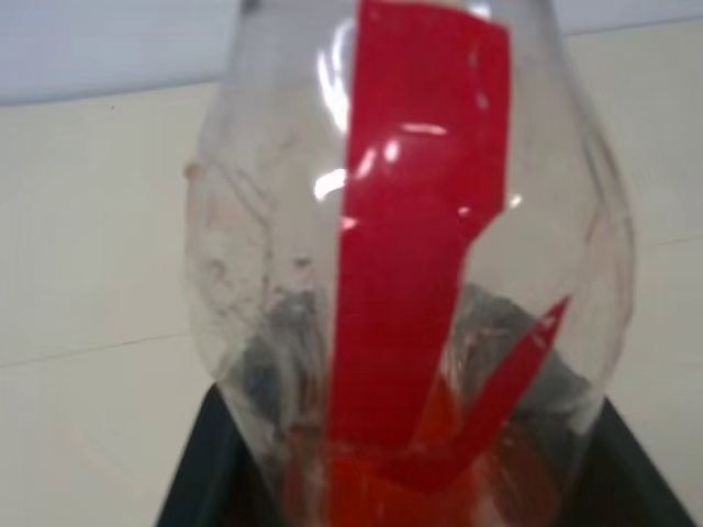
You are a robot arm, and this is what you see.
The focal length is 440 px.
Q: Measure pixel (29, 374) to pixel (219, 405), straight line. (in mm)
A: 217 mm
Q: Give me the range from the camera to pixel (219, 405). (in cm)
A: 6.7 cm
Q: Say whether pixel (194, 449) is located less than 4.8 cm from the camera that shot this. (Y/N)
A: N
